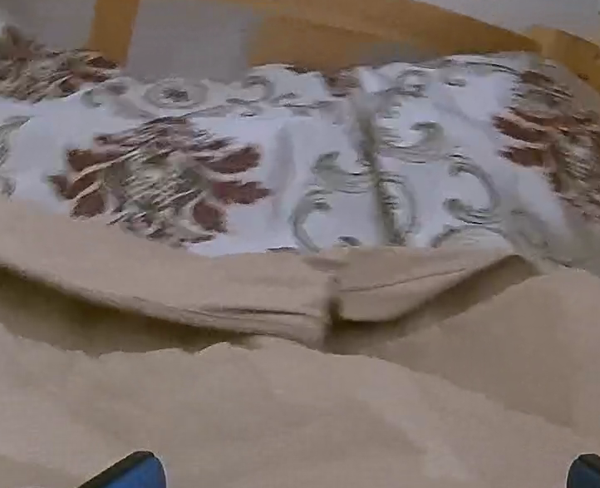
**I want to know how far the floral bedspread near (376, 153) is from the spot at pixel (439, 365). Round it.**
0.25 meters

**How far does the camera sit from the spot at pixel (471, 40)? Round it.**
0.70 meters

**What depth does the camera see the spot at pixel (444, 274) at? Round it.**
0.31 meters

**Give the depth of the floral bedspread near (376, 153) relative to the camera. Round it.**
0.49 meters

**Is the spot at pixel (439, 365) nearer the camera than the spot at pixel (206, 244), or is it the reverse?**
the spot at pixel (439, 365)

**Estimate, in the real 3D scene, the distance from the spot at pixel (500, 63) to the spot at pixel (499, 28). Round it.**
0.14 meters

